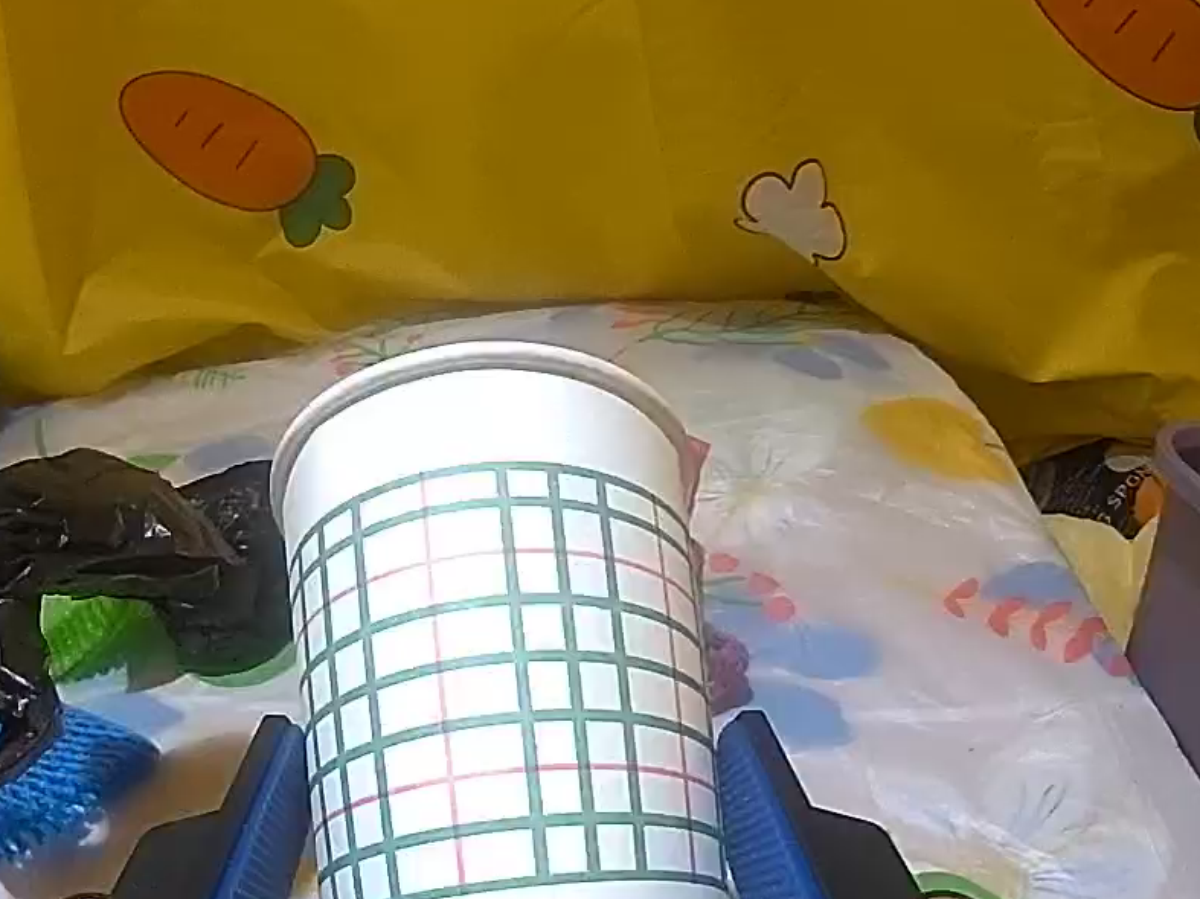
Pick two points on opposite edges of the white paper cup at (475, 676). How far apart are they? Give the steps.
Real size ≈ 4.9 cm
Edge pixels: (307, 693), (703, 655)
Size in the image = √((703 - 307)² + (693 - 655)²) = 398 px
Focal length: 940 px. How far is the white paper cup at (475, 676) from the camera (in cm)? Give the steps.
Depth = focal length × real size / size in the image = 940 × 4.9 / 398 = 11.6 cm
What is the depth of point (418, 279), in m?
0.562
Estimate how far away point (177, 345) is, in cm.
56.3
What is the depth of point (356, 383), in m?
0.123
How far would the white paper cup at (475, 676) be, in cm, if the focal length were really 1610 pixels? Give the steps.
Depth = focal length × real size / size in the image = 1610 × 4.9 / 398 = 19.8 cm
